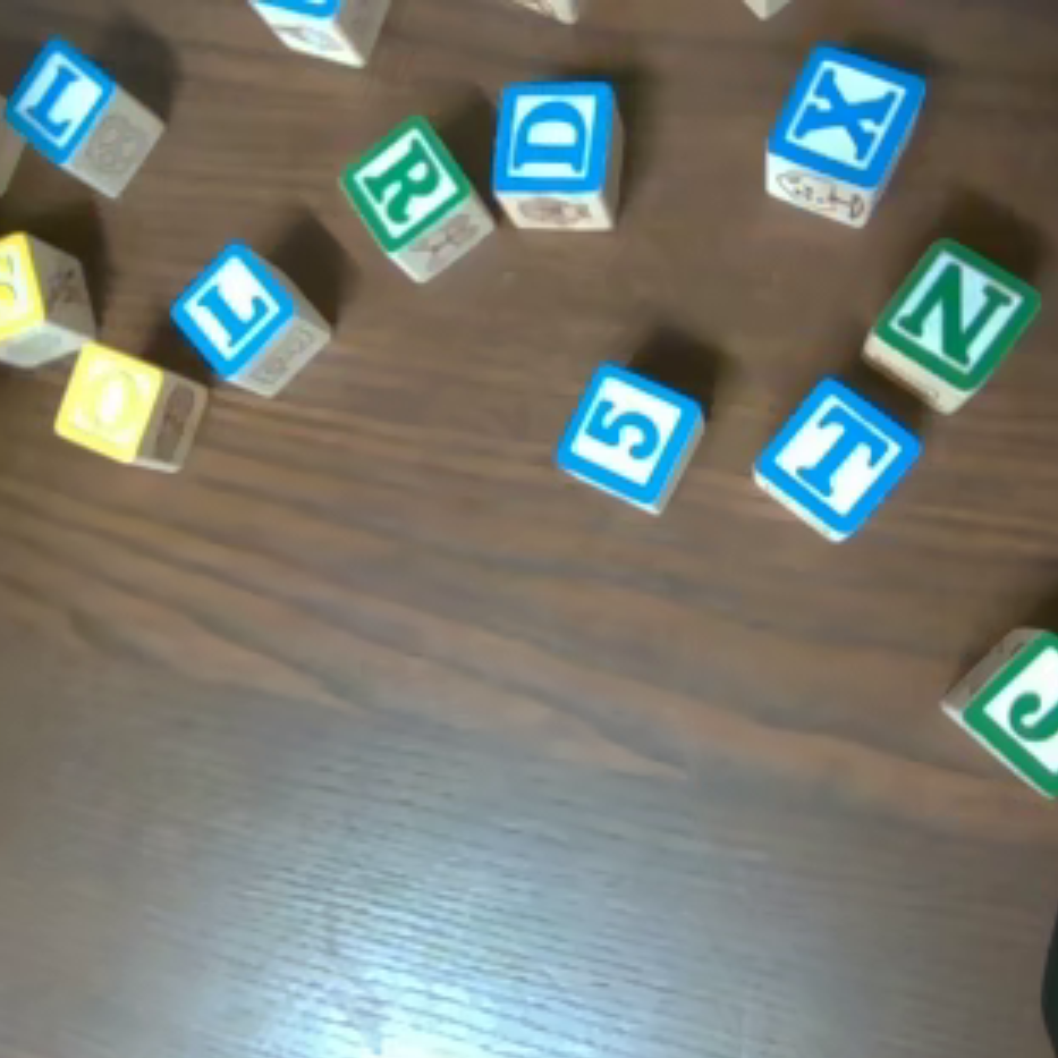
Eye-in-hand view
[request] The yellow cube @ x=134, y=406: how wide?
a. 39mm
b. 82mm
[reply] a. 39mm
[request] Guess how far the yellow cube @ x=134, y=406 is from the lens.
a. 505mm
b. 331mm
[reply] b. 331mm
